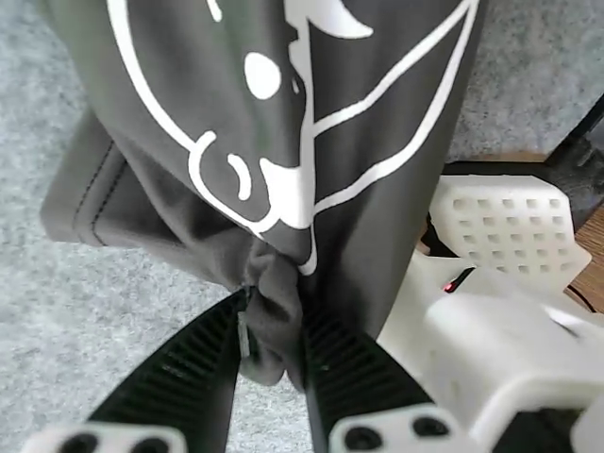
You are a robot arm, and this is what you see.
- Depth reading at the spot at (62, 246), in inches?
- 6.2 inches
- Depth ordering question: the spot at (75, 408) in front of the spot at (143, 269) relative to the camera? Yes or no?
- No
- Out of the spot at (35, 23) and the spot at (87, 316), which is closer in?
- The spot at (35, 23)
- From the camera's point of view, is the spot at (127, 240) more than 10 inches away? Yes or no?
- No
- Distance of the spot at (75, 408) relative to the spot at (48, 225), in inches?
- 3.8 inches
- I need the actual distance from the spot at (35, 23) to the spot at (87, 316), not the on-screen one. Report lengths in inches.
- 4.2 inches
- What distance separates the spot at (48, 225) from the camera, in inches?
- 5.8 inches
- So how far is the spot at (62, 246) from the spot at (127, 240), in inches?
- 1.3 inches
